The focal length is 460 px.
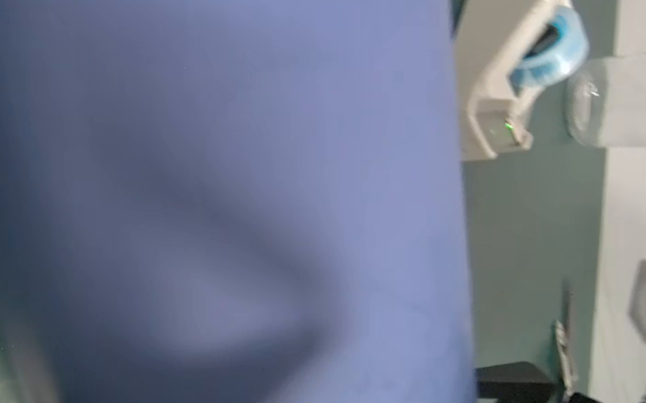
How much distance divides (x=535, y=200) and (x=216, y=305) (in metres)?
0.426

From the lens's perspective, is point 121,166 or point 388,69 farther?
point 388,69

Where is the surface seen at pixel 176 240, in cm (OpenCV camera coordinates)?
(-2.9, 0.7, 8.6)

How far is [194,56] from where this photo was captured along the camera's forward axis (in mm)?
83

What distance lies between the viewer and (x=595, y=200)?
620 mm

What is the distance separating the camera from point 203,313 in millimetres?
91

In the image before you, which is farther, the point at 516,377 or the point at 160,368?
the point at 516,377

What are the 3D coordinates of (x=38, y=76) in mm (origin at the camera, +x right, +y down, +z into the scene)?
(-49, -20, 72)

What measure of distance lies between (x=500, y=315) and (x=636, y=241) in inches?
13.67

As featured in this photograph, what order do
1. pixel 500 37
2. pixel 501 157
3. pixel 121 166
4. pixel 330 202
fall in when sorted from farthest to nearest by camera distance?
pixel 501 157, pixel 500 37, pixel 330 202, pixel 121 166

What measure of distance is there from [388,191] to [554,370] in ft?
1.639

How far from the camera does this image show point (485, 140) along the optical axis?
0.302m

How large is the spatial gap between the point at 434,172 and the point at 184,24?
81 millimetres

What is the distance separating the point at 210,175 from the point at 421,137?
0.064 meters

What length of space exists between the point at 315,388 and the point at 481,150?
8.97 inches

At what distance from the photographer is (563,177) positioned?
1.709 feet

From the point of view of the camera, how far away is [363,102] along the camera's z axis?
0.369 feet

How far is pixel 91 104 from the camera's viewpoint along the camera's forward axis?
0.075 meters

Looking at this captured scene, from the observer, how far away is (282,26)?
9.5 cm

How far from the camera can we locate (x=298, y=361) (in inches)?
4.27

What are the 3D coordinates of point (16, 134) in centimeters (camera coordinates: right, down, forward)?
(-5.5, -1.1, 7.4)

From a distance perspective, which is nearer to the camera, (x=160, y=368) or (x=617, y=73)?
(x=160, y=368)

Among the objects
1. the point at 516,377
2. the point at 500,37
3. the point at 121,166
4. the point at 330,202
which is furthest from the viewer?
the point at 500,37
